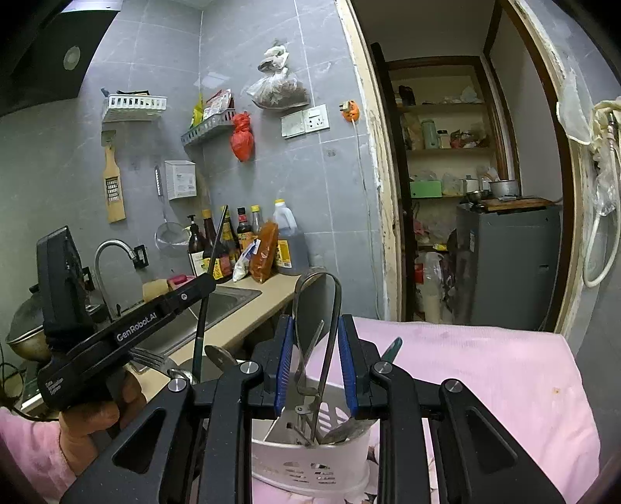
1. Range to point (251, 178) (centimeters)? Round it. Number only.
84
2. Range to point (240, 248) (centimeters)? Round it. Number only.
89
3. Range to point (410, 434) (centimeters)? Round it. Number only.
5
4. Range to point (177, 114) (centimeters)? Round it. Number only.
77
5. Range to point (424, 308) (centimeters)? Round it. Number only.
153
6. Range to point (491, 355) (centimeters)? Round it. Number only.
27
